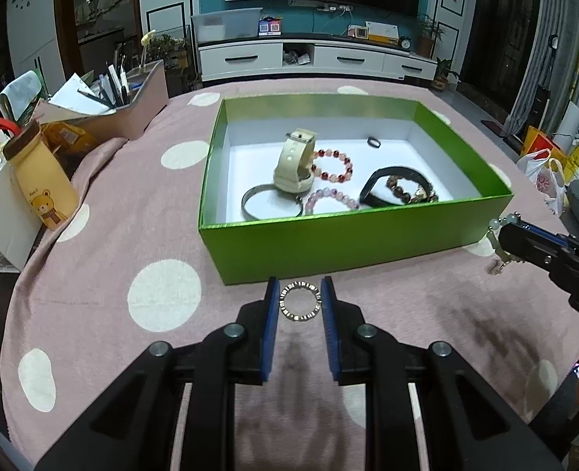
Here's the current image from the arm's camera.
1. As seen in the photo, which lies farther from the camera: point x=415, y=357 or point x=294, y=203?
It would be point x=294, y=203.
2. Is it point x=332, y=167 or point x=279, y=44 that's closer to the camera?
Point x=332, y=167, it seems.
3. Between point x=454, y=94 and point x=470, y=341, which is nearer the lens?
Point x=470, y=341 is nearer.
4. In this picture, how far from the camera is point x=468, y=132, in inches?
I'd estimate 15.7 inches.
